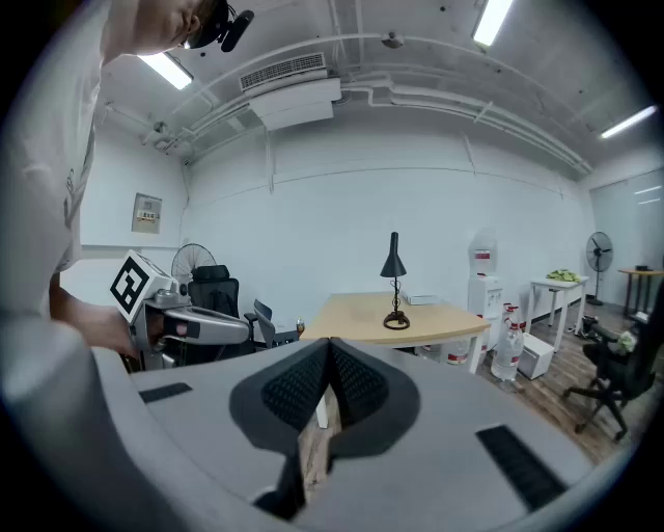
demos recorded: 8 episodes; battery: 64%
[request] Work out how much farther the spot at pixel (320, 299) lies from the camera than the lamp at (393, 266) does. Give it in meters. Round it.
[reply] 1.0
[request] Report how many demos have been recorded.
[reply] 8 episodes have been recorded.
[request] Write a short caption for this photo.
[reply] Fisheye gripper view of a white-walled office
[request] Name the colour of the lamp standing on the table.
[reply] The lamp on the table is black.
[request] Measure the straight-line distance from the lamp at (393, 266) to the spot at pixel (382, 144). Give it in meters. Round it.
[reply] 1.7
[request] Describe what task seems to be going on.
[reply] A person seems to be handling hand-held grippers in an office, perhaps to record a demonstration, though no object is being grasped in view.
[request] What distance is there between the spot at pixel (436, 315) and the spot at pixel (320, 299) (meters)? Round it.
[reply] 1.2
